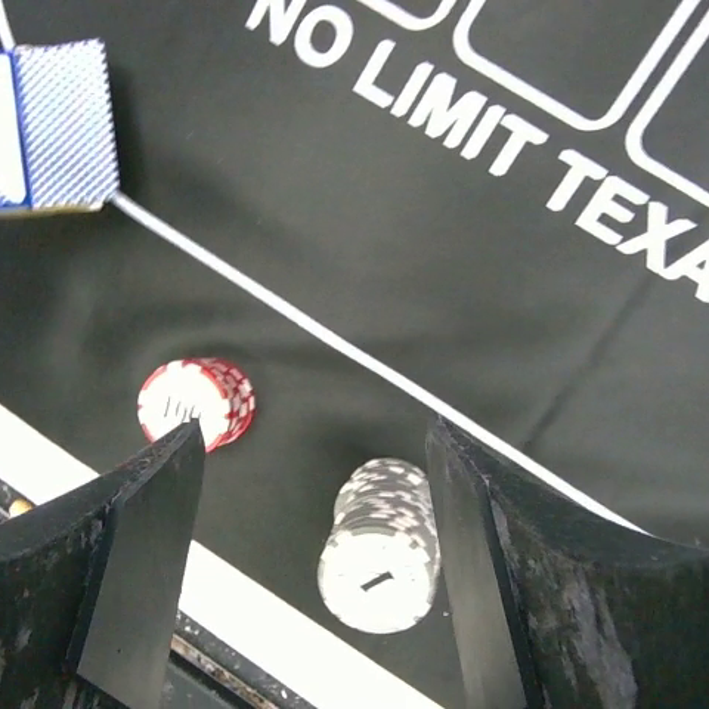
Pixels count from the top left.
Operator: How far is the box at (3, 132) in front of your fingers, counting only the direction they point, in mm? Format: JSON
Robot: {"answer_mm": 153}
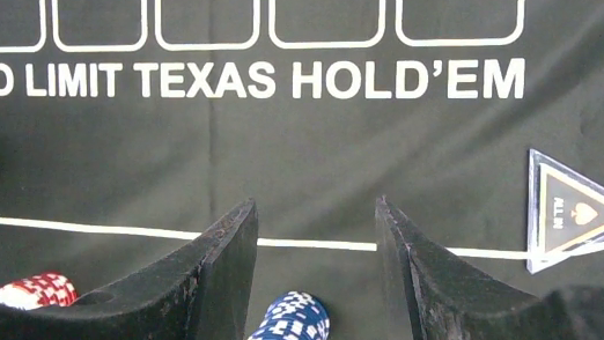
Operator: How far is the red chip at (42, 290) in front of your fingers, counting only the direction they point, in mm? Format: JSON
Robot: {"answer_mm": 47}
